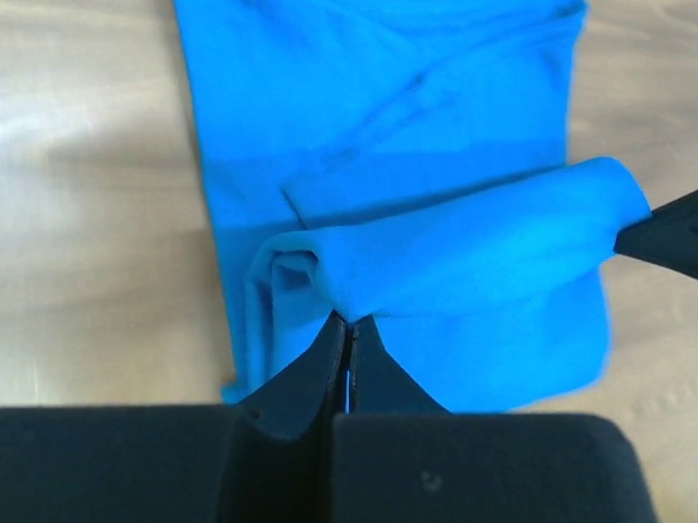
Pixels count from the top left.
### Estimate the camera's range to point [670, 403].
That's 37.6 cm.

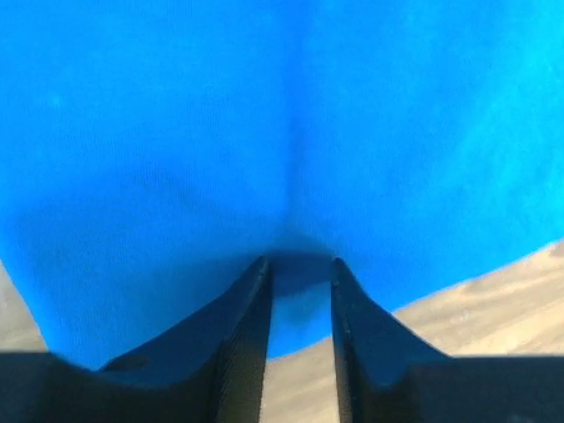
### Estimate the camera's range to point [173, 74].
That's 12.5 cm.

